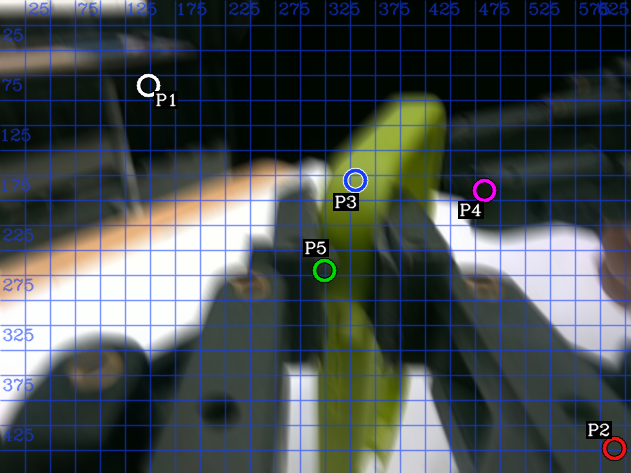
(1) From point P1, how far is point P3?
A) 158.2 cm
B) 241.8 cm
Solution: B
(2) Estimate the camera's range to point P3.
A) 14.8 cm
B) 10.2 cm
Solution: B
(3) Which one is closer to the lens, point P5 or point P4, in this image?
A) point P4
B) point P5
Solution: B
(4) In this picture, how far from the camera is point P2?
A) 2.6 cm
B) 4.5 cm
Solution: B
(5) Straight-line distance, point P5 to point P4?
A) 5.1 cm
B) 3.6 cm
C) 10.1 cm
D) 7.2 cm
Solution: D
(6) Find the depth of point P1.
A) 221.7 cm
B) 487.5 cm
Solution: A
